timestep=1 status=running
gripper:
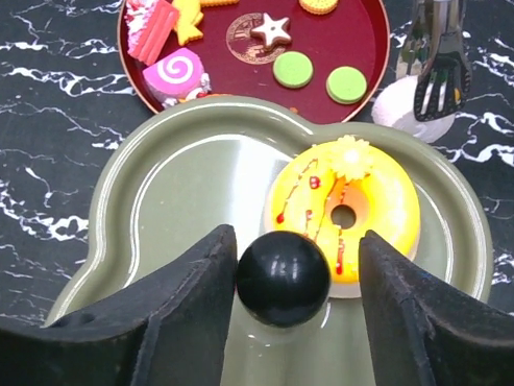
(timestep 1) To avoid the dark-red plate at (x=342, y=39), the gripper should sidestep left.
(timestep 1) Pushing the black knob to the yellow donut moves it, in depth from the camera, farther
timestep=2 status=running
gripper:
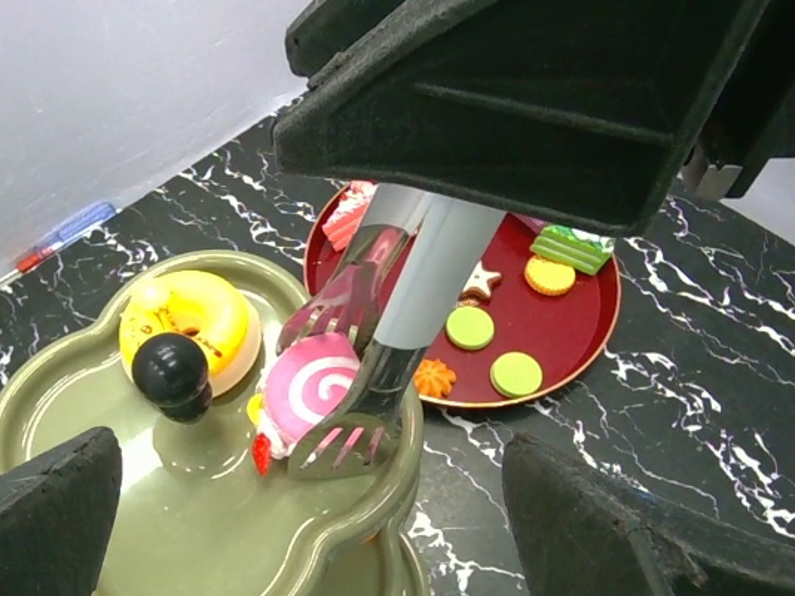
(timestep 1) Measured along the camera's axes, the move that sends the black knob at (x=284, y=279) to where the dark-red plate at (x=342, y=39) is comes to 5.2 centimeters to the right, 19.6 centimeters up and 40.8 centimeters forward.
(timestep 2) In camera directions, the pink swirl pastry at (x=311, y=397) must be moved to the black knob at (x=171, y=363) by 5.2 centimeters to the left, 1.3 centimeters up and 0.7 centimeters back.
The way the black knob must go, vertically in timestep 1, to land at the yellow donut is up.
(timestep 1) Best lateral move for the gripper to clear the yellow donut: left.
